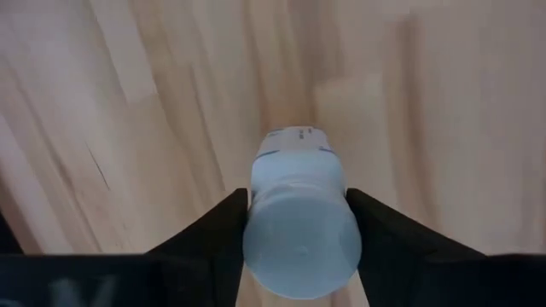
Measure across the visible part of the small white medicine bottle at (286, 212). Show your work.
Physical size ~ 3.1 cm
Opposite edges: (249, 212), (352, 212)
Apparent size = 352 - 249 = 103 px
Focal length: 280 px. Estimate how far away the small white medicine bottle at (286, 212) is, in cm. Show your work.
Distance = focal length * physical size / apparent size = 280 * 3.1 / 103 = 8.4 cm
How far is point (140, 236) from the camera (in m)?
0.211
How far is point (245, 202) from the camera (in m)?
0.093
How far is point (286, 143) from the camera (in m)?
0.103
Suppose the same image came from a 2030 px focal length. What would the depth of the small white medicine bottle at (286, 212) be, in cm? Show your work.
Distance = focal length * physical size / apparent size = 2030 * 3.1 / 103 = 61.1 cm
